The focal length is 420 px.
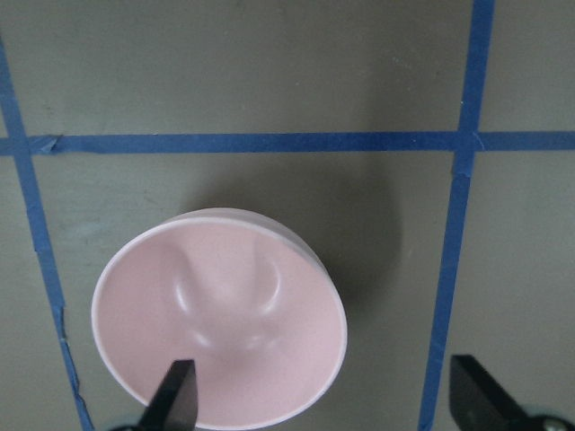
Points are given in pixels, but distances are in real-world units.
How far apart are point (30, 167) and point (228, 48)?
127mm

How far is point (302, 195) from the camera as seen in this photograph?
0.740ft

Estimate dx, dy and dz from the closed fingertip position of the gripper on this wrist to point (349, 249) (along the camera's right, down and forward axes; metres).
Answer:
(0.022, -0.040, 0.076)

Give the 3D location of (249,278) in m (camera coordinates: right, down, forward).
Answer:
(-0.023, 0.036, 0.243)

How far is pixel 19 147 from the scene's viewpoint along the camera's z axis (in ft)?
0.73

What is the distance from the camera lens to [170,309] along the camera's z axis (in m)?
0.24

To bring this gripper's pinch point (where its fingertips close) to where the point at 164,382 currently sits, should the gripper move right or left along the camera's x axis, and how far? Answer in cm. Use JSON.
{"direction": "left", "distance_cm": 5.0}

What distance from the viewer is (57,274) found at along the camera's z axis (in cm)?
25.1

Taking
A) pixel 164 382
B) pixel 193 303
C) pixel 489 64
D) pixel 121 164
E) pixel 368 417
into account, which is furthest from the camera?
pixel 368 417

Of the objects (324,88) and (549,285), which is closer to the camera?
(324,88)

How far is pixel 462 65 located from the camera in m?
0.20

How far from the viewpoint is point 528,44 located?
19.5cm

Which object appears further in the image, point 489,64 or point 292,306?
point 292,306

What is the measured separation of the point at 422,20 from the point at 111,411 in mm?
309

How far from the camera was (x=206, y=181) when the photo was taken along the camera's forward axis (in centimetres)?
22.5

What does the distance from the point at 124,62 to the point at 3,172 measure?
0.311 ft

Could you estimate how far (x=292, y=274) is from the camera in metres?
0.23

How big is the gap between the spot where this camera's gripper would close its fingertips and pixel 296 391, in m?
0.07

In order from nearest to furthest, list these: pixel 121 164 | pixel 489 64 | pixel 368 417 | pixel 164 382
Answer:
pixel 164 382 < pixel 489 64 < pixel 121 164 < pixel 368 417

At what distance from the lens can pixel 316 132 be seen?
0.21 metres

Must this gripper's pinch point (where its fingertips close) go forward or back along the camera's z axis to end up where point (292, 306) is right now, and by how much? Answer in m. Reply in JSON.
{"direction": "forward", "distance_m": 0.077}

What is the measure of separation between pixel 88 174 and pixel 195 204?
2.34 inches

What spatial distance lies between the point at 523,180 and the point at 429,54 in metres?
0.08

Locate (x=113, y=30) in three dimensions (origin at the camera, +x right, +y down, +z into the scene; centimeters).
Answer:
(-8.4, -9.0, 19.9)

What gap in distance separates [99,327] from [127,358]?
0.03 meters

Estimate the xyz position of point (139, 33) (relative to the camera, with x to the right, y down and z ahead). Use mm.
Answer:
(-71, -88, 200)

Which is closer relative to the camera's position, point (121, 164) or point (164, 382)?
point (164, 382)
